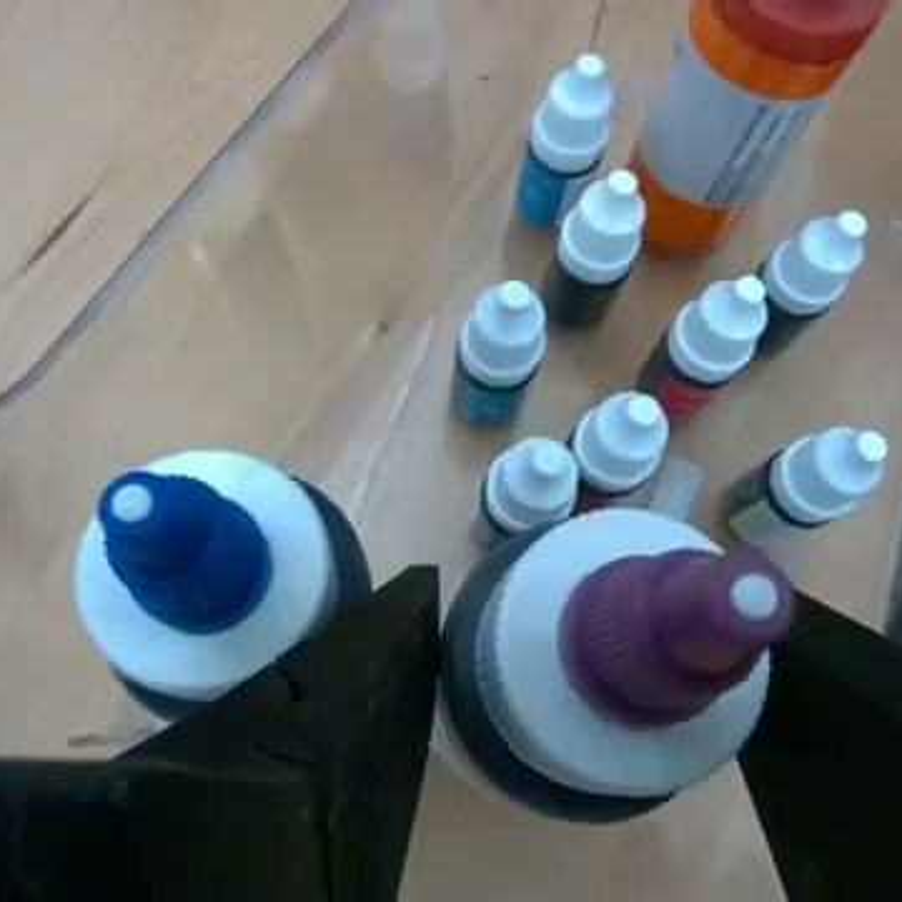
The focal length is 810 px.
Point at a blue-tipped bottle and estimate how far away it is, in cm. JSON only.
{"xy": [181, 565], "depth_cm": 7.7}
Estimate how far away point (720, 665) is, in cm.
6.1
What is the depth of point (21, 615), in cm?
17.2
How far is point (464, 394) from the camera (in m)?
0.19
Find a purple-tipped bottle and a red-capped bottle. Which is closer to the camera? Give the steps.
Purple-tipped bottle: pixel (632, 655), depth: about 6.7 cm
Red-capped bottle: pixel (745, 103), depth: about 17.1 cm
Depths: 6.7 < 17.1
Answer: purple-tipped bottle
